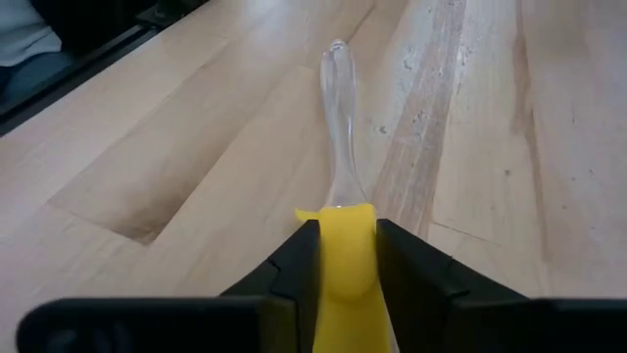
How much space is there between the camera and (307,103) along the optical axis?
0.143 metres

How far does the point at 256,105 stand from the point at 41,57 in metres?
0.103

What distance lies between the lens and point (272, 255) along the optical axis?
0.256 ft

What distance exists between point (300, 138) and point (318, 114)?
0.017m

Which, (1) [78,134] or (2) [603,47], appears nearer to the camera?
(1) [78,134]

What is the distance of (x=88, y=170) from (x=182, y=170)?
3.2cm

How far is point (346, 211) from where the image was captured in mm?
104

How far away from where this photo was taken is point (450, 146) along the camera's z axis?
0.137m

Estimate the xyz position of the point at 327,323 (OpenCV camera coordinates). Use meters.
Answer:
(0.003, 0.040, 0.089)

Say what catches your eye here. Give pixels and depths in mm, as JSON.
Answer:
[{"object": "spatula", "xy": [338, 246], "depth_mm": 97}]

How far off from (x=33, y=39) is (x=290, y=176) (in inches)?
5.57

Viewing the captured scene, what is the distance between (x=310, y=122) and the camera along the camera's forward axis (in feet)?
0.448

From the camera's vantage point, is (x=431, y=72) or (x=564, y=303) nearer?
(x=564, y=303)

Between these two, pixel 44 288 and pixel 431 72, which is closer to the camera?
pixel 44 288

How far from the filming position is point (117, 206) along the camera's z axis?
106 mm

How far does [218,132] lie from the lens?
0.128 metres

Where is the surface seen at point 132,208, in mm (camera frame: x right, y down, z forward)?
(-61, 10, 106)

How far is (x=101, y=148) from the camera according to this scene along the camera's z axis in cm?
11.8
